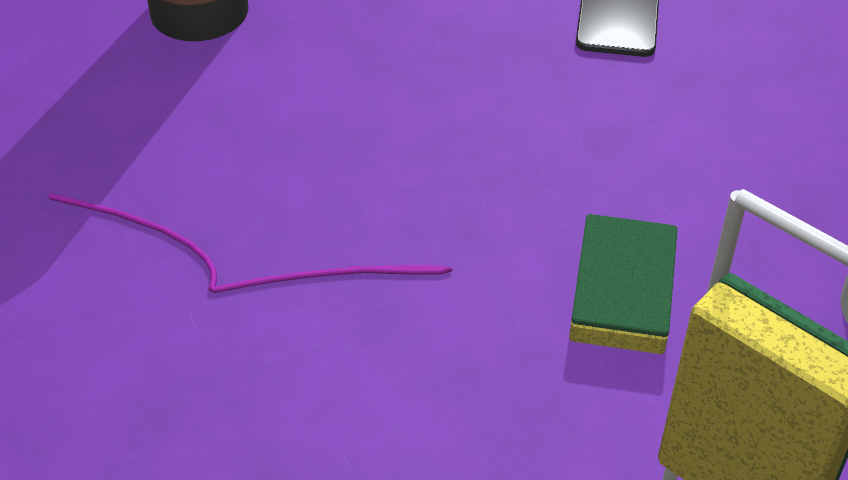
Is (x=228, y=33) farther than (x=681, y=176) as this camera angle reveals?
Yes

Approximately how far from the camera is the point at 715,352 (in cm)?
54.3

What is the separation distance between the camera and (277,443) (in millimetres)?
913

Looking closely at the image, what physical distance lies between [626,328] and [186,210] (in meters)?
0.35

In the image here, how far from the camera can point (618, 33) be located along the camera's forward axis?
3.913 ft

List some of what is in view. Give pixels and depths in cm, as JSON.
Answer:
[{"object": "sponge", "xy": [624, 284], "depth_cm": 97.3}]

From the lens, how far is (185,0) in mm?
1164

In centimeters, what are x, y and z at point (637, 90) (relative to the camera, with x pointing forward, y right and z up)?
(115.4, 18.1, 12.6)

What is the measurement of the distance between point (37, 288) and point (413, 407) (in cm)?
29.7

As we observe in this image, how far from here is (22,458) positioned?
90.5 cm

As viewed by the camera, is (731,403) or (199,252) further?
(199,252)

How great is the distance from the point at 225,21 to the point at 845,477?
2.107ft

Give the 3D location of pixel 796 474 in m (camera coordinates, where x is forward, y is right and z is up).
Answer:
(0.552, 0.151, -0.095)

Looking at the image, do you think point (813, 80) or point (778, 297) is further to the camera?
point (813, 80)

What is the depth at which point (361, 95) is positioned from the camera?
115.0cm

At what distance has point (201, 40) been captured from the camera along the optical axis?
119.7 centimetres

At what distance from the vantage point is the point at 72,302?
1.00 meters

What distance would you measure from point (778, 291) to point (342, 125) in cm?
37.4
